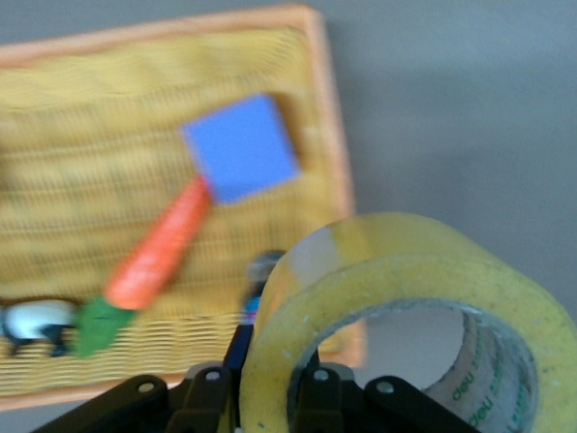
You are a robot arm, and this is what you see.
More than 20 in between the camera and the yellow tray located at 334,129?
no
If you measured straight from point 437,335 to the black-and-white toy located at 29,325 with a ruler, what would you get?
15.6 in
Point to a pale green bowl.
I don't see a pale green bowl.
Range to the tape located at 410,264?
4.2 in
